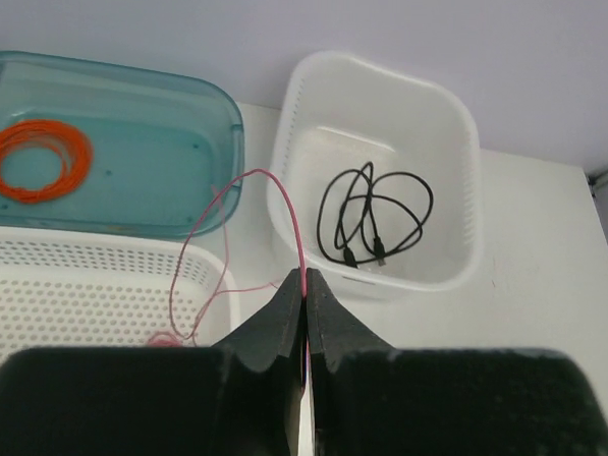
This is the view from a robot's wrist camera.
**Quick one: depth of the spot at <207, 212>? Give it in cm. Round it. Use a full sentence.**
The spot at <207, 212> sits 59 centimeters from the camera.

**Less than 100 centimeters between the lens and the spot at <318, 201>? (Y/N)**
Y

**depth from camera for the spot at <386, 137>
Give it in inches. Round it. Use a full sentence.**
The distance from the camera to the spot at <386, 137> is 28 inches.

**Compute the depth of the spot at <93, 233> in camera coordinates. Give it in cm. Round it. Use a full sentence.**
Seen from the camera, the spot at <93, 233> lies at a depth of 46 centimeters.

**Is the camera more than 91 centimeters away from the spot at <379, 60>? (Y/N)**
N

